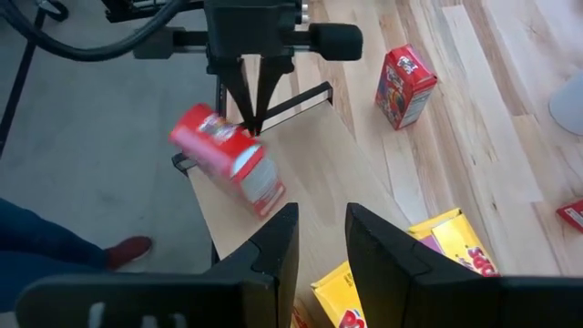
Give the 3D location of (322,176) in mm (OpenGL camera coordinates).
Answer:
(30, -12, -334)

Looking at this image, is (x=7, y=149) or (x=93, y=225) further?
(x=7, y=149)

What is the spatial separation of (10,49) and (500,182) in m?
2.895

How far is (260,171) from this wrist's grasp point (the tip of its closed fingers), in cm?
12.8

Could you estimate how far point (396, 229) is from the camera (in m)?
0.080

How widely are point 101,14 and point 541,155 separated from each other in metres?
2.608

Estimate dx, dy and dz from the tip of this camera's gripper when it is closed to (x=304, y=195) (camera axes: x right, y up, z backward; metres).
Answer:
(0.000, -0.014, -0.218)

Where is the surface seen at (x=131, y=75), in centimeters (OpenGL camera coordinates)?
(-101.1, 55.8, -180.5)

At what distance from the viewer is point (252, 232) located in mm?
319

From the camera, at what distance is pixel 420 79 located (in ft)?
1.302

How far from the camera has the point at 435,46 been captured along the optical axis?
0.567 meters

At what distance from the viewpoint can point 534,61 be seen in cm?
53.1

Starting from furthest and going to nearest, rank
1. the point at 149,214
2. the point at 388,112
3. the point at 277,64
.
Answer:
the point at 149,214, the point at 388,112, the point at 277,64

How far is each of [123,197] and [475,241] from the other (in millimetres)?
1650

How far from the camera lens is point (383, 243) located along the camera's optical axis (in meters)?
0.072

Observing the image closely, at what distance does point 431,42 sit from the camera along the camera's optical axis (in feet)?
1.875

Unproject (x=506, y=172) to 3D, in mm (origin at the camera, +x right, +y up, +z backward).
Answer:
(333, -11, -461)

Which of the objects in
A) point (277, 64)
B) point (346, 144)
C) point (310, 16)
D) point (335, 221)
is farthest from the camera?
point (310, 16)

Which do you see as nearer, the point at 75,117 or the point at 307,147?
the point at 307,147

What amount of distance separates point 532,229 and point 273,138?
39.8cm

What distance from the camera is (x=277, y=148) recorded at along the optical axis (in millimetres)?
353

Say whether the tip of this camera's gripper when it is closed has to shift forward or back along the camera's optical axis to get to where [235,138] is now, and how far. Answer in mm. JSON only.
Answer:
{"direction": "forward", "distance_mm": 107}

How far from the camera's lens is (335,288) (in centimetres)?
17.8

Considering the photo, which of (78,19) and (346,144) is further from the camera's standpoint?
(78,19)

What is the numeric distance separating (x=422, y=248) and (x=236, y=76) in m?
0.210

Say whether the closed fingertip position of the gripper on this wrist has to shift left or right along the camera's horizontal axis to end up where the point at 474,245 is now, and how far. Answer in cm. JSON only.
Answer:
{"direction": "right", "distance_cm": 9.6}

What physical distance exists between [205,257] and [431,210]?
114.3 cm
